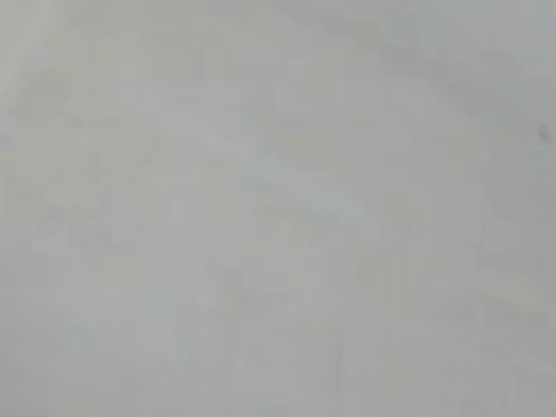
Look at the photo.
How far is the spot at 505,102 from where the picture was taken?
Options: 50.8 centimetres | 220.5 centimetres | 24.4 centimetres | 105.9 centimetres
24.4 centimetres
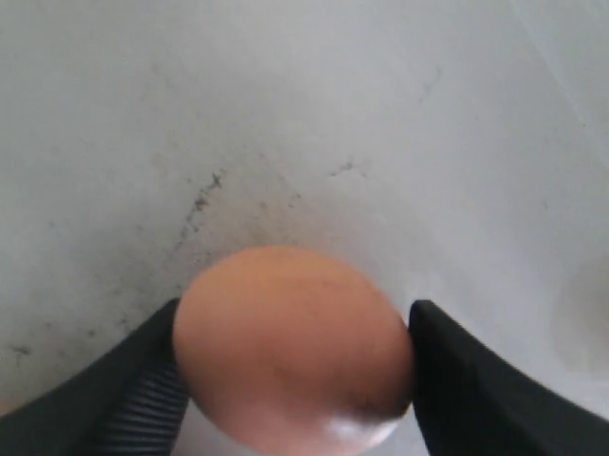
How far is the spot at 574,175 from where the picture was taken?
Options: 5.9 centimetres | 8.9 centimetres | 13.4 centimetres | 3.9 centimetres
13.4 centimetres
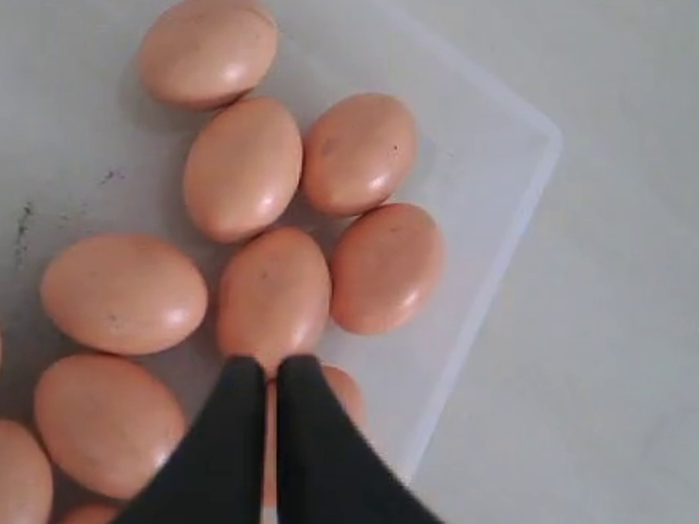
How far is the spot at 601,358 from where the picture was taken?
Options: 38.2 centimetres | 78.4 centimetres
38.2 centimetres
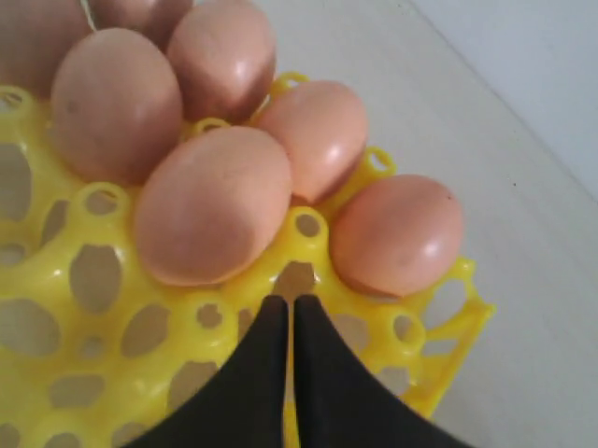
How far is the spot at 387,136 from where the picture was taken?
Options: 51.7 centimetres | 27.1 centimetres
27.1 centimetres
